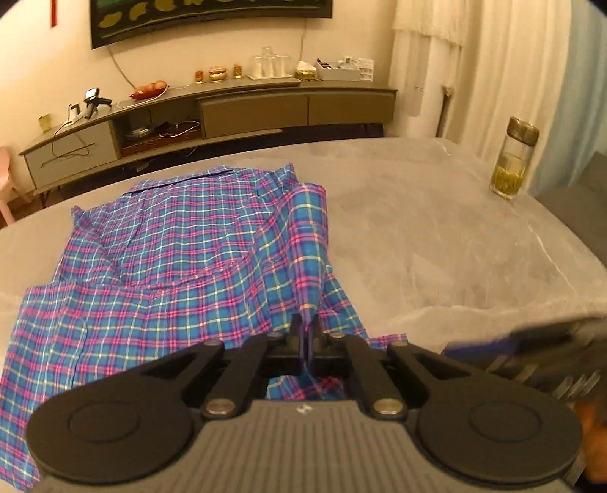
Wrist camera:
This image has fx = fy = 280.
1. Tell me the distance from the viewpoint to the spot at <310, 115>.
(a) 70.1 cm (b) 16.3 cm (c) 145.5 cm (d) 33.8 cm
c
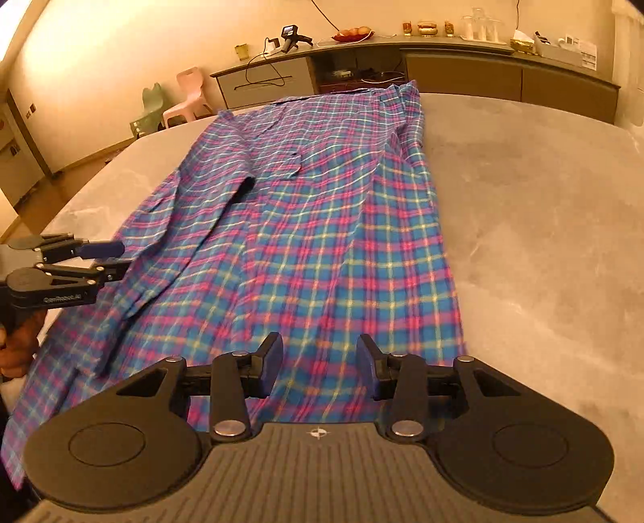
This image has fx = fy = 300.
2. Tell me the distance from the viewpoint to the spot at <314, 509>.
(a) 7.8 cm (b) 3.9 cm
b
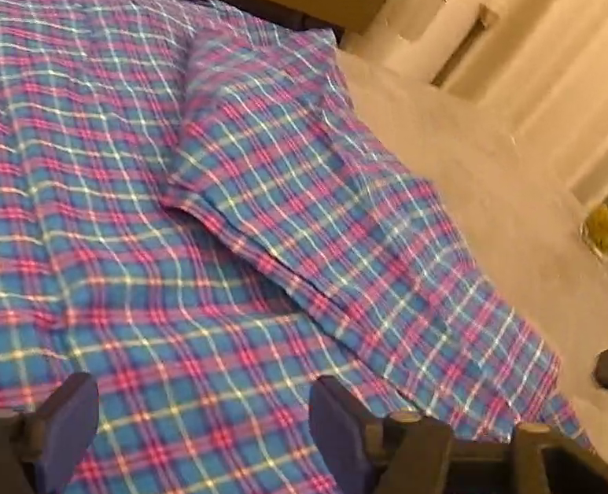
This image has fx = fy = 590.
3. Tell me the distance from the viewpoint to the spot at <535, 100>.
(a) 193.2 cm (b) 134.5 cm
a
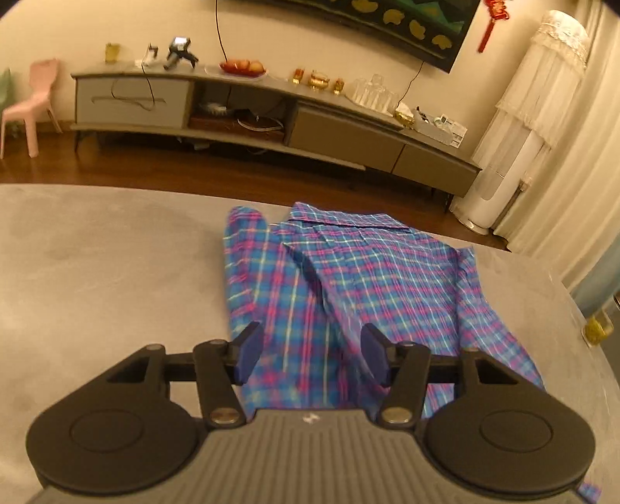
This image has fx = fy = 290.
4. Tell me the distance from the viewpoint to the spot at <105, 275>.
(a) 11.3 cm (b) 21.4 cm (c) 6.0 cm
b
